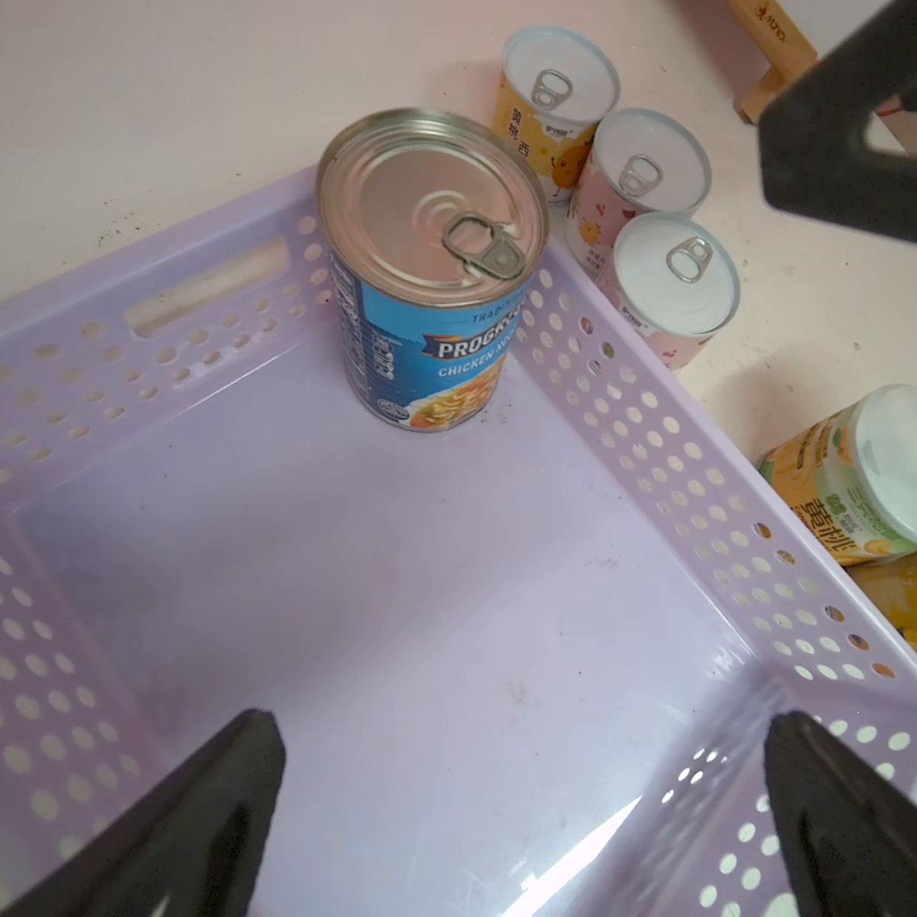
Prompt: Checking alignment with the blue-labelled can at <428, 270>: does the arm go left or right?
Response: Going by the photo, left.

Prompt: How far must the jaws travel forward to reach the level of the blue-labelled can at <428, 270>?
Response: Roughly 5.0 in ahead of the tips.

